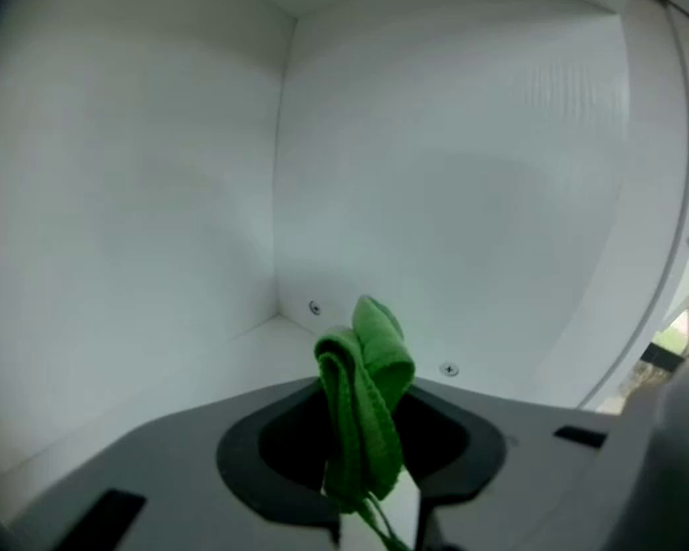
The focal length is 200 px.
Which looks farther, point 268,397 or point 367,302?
point 367,302

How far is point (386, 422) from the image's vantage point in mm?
65

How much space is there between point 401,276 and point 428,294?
21mm

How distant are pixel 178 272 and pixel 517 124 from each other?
0.232m

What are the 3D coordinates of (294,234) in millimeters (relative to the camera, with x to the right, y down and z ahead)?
(-44, -36, 171)

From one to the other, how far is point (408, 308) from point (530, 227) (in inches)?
3.53

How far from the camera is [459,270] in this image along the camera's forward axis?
0.349 feet

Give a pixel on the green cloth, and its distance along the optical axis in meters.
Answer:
[367, 404], 0.068 meters

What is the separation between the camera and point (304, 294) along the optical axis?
7.38 inches

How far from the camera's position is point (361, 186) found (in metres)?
0.124

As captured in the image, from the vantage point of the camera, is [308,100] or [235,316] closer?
[308,100]

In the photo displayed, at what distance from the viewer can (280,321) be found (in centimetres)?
21.3

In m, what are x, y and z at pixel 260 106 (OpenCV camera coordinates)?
(-0.070, -0.136, 0.130)

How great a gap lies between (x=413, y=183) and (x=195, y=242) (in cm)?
15.8

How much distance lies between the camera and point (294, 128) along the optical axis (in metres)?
0.137

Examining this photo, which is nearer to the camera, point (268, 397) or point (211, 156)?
point (268, 397)

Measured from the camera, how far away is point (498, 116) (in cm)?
6.8

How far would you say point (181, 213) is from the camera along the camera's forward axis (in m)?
0.119
